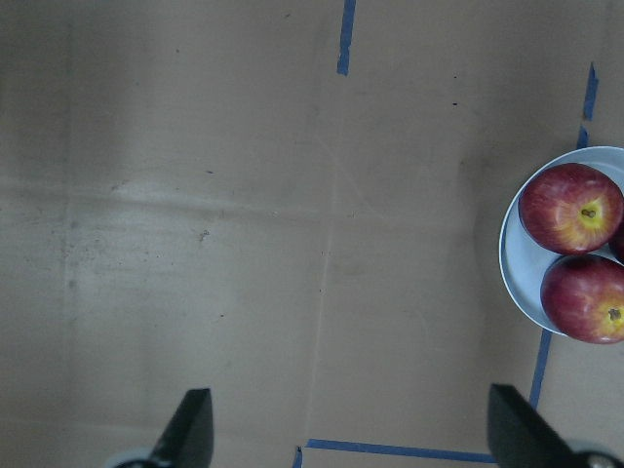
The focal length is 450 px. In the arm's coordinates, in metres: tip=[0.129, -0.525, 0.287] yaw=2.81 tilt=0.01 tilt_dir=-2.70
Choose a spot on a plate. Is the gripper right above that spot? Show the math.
Plate: at (525, 260)
Going straight down, the gripper lands at: (325, 268)
Error right in the image ≈ 0.197 m
Error up in the image ≈ 0.004 m
Image right, in the arm's axes = (cos(yaw), sin(yaw)) = (cos(2.81), sin(2.81)) = (-0.946, 0.326)
Image up, in the arm's axes = (-sin(yaw), cos(yaw)) = (-0.326, -0.946)
Move = error right × image right + error up × image up = 0.197 × (-0.946, 0.326) + 0.004 × (-0.326, -0.946) = (-0.188, 0.060) m
New position = tip + move = (0.129, -0.525) + (-0.188, 0.060) = (-0.059, -0.465) m
Length of the move = √((-0.188)² + 0.060²) = 0.197 m
Lined up (within 0.02 m)? 0.197 ≥ 0.02, so no
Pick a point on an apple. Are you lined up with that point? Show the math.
Apple: at (570, 207)
Going straight down, the gripper lands at: (325, 268)
Error right in the image ≈ 0.202 m
Error up in the image ≈ 0.059 m
Image right, in the arm's axes = (cos(yaw), sin(yaw)) = (cos(2.81), sin(2.81)) = (-0.946, 0.326)
Image up, in the arm's axes = (-sin(yaw), cos(yaw)) = (-0.326, -0.946)
Move = error right × image right + error up × image up = 0.202 × (-0.946, 0.326) + 0.059 × (-0.326, -0.946) = (-0.210, 0.010) m
New position = tip + move = (0.129, -0.525) + (-0.210, 0.010) = (-0.081, -0.515) m
Length of the move = √((-0.210)² + 0.010²) = 0.210 m
Lined up (within 0.02 m)? 0.210 ≥ 0.02, so no
